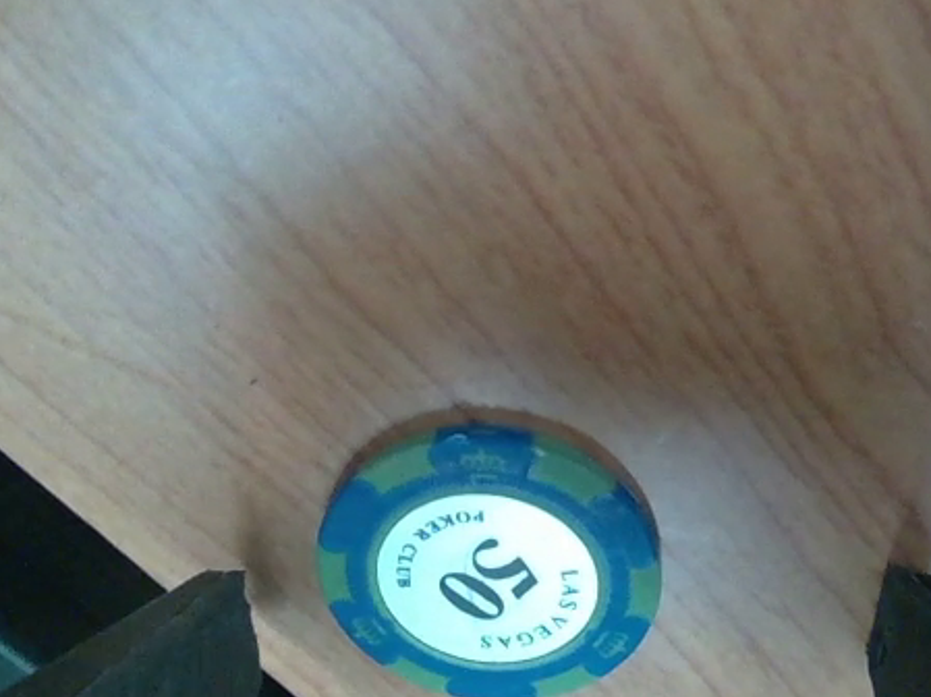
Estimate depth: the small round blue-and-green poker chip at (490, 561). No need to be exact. 9 cm
